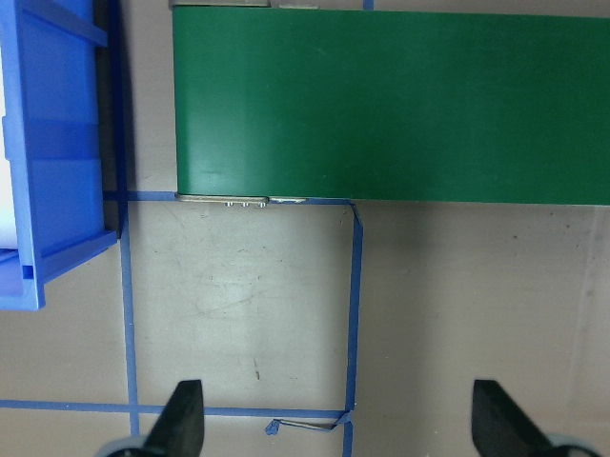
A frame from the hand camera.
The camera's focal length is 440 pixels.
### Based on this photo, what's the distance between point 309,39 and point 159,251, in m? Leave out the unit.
0.257

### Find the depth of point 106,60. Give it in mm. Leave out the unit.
425

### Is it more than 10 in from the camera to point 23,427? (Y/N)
Y

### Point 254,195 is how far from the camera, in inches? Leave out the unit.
14.8

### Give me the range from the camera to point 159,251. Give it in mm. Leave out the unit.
460

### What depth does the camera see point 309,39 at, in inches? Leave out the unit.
14.0

